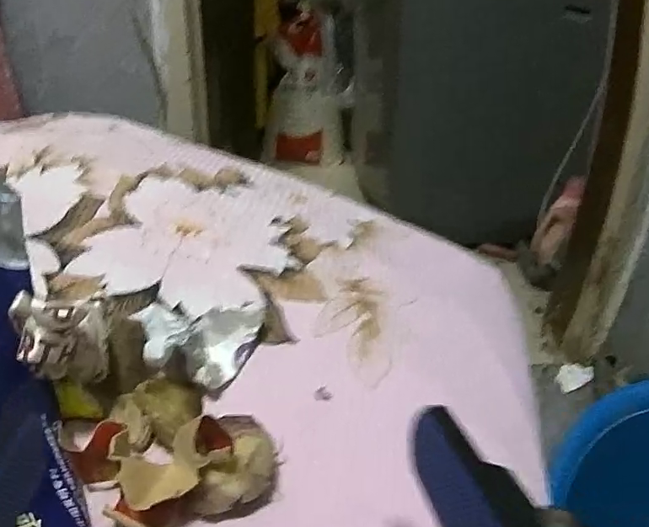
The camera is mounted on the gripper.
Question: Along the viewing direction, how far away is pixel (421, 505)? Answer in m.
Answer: About 0.170 meters.

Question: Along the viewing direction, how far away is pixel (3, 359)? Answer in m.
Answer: About 0.147 meters.

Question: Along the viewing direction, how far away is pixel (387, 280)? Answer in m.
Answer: About 0.269 meters.

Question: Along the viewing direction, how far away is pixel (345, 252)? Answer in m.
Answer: About 0.276 meters.

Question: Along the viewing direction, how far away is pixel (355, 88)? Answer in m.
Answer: About 1.444 meters.

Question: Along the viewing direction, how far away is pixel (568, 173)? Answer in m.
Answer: About 1.074 meters.

